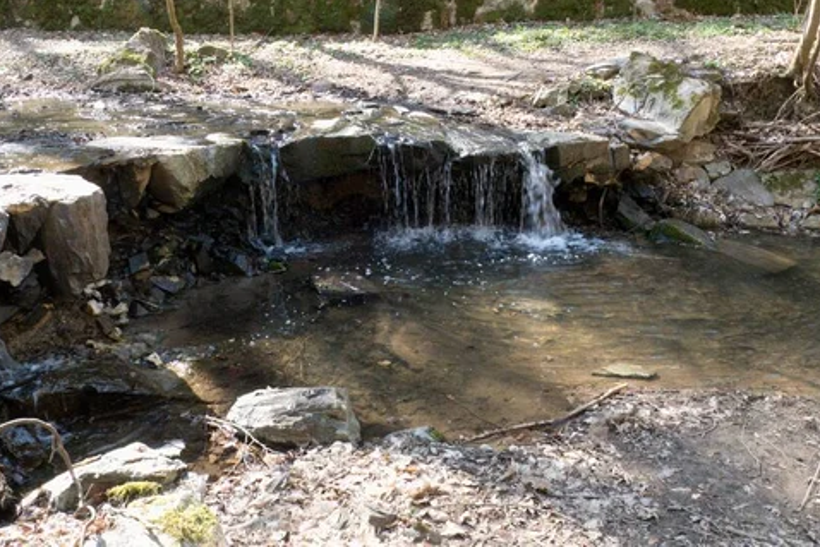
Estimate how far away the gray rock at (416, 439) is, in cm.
408.6
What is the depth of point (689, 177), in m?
8.617
